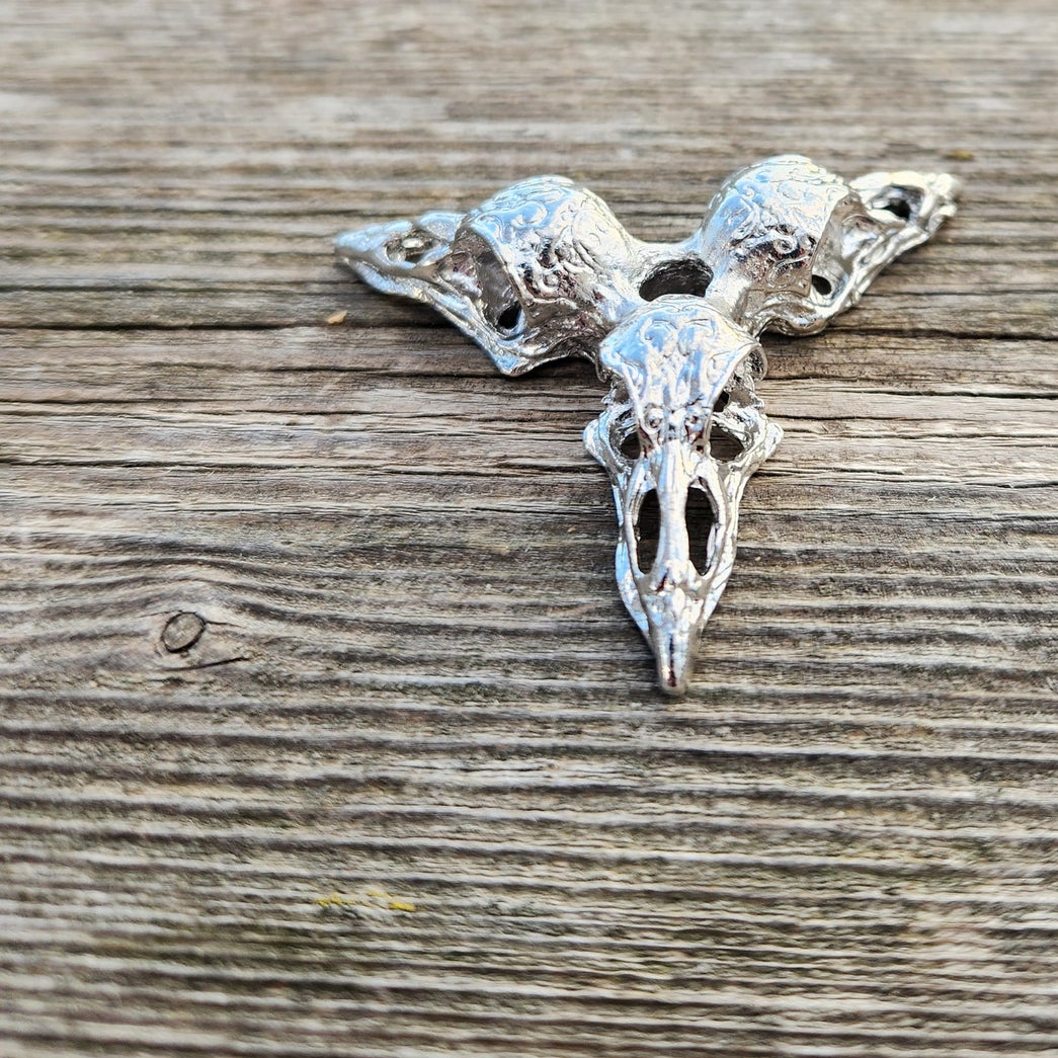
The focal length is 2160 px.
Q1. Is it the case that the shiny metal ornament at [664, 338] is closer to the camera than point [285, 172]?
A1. Yep

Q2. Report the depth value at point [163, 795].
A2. 17.5 cm

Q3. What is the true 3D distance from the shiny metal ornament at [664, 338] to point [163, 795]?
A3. 5.8 cm

